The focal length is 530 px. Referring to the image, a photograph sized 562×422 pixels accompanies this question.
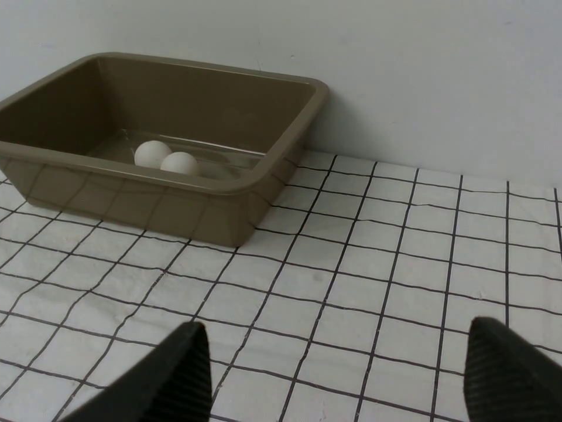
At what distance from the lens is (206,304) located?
457mm

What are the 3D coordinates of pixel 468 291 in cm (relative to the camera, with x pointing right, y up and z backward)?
(16.6, -7.1, -45.9)

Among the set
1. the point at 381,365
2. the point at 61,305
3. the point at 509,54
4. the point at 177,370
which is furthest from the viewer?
the point at 509,54

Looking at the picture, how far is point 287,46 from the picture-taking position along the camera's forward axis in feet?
1.955

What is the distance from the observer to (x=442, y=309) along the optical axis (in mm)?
443

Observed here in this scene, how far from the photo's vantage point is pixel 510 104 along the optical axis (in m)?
0.550

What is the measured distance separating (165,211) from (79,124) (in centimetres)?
21.0

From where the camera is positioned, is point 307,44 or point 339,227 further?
point 307,44

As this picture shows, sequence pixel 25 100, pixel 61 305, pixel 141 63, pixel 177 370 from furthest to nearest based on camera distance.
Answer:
1. pixel 141 63
2. pixel 25 100
3. pixel 61 305
4. pixel 177 370

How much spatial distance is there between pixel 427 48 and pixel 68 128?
15.93 inches

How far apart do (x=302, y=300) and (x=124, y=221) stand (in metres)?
0.203

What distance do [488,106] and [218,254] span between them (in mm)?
325

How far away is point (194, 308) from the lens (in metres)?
0.453

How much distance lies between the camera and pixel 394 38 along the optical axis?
21.63 inches

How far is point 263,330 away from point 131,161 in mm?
307

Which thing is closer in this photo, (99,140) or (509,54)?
(509,54)

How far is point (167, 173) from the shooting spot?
0.452m

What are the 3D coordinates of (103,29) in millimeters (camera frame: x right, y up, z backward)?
(-210, 217, -660)

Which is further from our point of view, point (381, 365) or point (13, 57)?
point (13, 57)

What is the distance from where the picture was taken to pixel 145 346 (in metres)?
0.419

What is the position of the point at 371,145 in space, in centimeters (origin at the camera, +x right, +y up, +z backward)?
(11.0, 7.9, -63.8)

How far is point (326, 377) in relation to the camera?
0.390m

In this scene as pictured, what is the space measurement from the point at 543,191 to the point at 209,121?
0.399m
